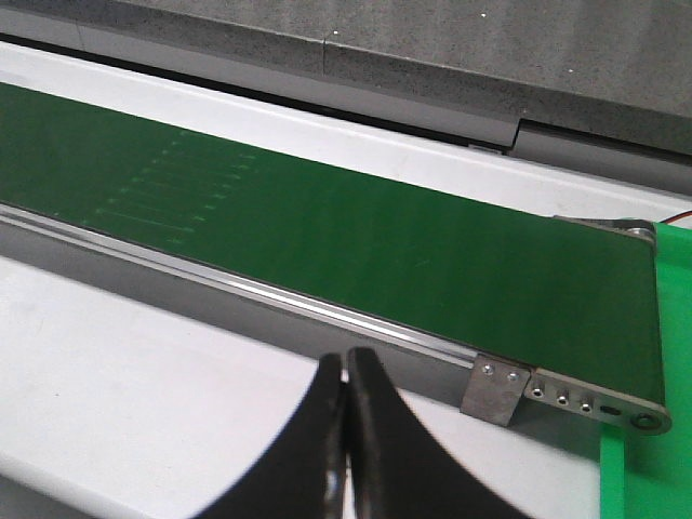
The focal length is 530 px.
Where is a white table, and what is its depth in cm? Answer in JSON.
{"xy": [131, 369], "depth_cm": 39.3}
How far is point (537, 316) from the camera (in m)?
0.355
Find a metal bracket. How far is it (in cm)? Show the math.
Pixel: (497, 393)
Edges: (469, 382), (519, 399)
Size in pixels = sqrt((519 - 469)**2 + (399 - 382)**2) = 53 px
Actual size ~ 3.3 cm
Depth = focal length * actual size / size in pixels = 530 * 3.3 / 53 = 33.0 cm
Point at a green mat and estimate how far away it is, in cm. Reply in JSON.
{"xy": [649, 476], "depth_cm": 34.8}
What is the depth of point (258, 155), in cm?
47.0
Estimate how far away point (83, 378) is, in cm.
38.5
